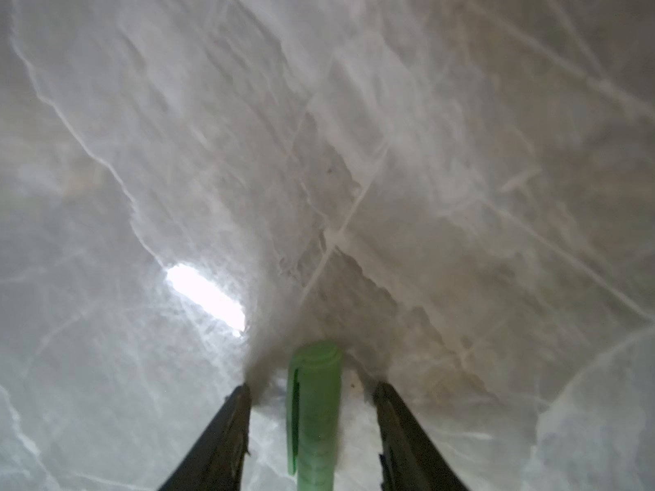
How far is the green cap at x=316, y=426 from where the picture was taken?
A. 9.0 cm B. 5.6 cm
A
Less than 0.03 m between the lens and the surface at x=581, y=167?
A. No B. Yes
A
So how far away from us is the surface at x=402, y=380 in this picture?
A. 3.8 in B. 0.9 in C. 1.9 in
A
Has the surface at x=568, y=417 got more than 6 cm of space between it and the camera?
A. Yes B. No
A
